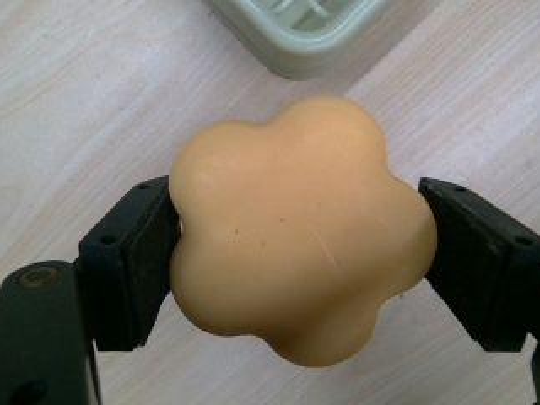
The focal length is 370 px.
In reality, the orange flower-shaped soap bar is 6 centimetres wide.
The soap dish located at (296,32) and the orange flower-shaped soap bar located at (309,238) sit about 8 centimetres from each other.
